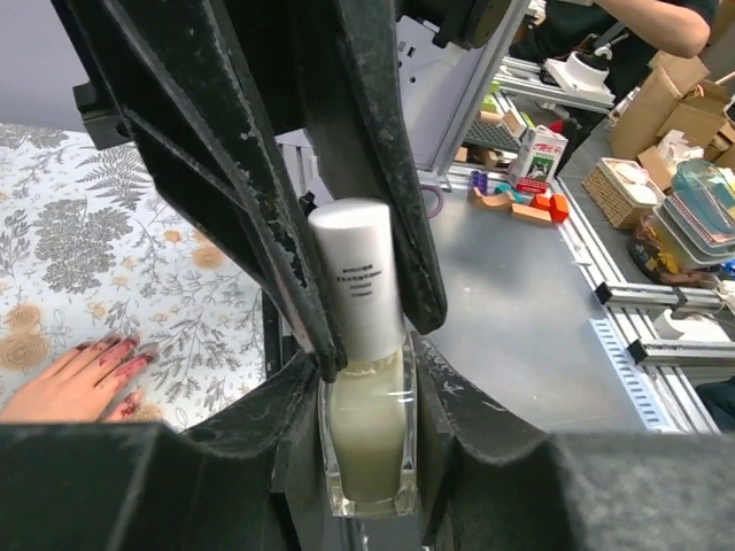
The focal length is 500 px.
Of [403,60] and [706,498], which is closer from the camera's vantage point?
[706,498]

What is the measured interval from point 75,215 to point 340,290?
636mm

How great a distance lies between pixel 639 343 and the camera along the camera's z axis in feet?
2.346

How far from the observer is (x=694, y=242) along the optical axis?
2195 mm

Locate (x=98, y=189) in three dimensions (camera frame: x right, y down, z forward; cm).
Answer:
(-35.4, -11.2, 65.3)

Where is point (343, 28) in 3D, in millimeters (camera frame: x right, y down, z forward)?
(-4, -45, 90)

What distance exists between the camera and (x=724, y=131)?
3098 mm

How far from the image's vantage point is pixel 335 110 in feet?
0.333

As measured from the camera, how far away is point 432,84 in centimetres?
44.4

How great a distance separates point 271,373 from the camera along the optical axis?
1.786 feet

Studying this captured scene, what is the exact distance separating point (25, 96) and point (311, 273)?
2.633 feet

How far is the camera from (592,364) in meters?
0.686

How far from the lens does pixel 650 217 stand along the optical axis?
240.5 centimetres

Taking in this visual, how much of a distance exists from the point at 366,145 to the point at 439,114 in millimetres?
781

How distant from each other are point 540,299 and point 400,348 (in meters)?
0.694

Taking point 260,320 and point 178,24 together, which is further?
point 260,320

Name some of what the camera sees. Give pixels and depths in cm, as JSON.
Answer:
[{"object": "pale bottle", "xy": [369, 448], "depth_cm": 9.9}]

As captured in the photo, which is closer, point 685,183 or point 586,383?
point 586,383
